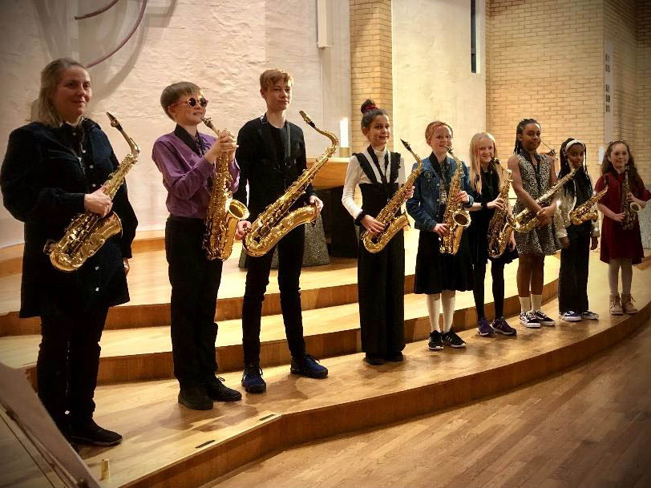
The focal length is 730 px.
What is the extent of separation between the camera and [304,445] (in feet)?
11.7

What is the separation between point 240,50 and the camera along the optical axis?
26.4 feet

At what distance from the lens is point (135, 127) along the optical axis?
289 inches

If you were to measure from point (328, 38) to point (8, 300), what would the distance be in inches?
213

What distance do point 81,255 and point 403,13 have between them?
8101mm

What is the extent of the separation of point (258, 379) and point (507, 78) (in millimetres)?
9474

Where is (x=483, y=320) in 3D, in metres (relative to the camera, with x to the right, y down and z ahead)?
(1.11, 0.54, 5.13)

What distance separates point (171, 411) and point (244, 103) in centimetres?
520

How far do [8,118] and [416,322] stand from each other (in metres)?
3.83

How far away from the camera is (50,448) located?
2.19m

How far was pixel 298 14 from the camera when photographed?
28.2 ft

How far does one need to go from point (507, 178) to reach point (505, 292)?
1.26 meters

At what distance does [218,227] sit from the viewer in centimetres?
337

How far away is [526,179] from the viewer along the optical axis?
17.0ft

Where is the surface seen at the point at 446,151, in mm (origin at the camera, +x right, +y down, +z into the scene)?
(758, -580, 4552)

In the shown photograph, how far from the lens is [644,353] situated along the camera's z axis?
534cm

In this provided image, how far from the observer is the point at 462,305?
18.0 feet

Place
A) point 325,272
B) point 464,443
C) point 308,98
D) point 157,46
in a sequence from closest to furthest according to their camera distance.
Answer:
point 464,443, point 325,272, point 157,46, point 308,98

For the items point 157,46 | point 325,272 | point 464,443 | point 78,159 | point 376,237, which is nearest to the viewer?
point 78,159

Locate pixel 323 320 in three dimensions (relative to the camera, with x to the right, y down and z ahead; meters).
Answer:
(-0.01, 0.51, 4.89)

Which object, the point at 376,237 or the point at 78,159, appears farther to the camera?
the point at 376,237

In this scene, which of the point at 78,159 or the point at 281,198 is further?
the point at 281,198

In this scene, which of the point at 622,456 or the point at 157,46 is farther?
the point at 157,46
